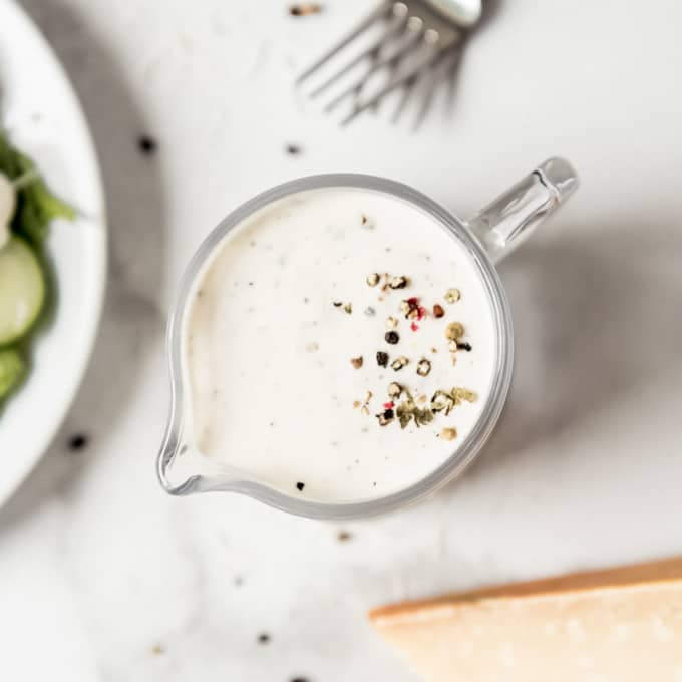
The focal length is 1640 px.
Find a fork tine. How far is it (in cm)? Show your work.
Position in the image: (376, 68)
Edges: (325, 110), (420, 35)
Size in pixels = √((420 − 325)² + (110 − 35)²) = 121 px
Real size ≈ 3.7 cm
Depth = focal length × real size ÷ size in pixels = 1640 × 3.7 ÷ 121 = 50.1 cm
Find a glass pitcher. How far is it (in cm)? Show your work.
Position in the image: (482, 251)
Edges: (166, 491), (576, 176)
Size in pixels = √((576 − 166)² + (491 − 176)²) = 517 px
Real size ≈ 14.0 cm
Depth = focal length × real size ÷ size in pixels = 1640 × 14.0 ÷ 517 = 44.4 cm
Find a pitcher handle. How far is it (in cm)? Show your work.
Position in the image: (524, 207)
Edges: (481, 243), (571, 165)
Size in pixels = √((571 − 481)² + (243 − 165)²) = 119 px
Real size ≈ 3.2 cm
Depth = focal length × real size ÷ size in pixels = 1640 × 3.2 ÷ 119 = 44.1 cm
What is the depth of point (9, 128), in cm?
50.4
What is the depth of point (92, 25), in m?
0.516
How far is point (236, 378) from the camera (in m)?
0.453
